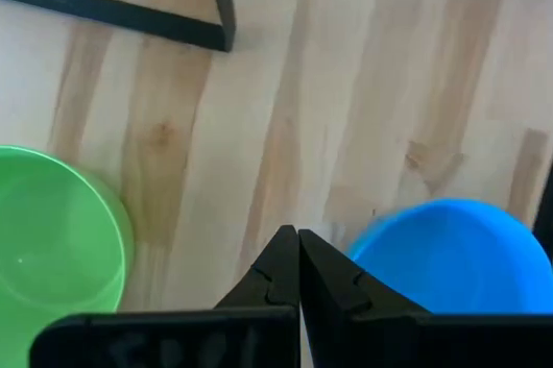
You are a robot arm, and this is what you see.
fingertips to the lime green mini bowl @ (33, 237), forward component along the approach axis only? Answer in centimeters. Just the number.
8.9
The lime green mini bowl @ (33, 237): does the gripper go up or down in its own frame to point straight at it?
down
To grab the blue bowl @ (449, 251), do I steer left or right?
right
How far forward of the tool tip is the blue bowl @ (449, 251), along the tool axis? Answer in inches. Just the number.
3.6
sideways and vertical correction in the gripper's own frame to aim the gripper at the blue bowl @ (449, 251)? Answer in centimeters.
right by 10.5, down by 6.0
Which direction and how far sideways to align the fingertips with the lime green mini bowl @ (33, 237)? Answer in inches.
left by 6.3
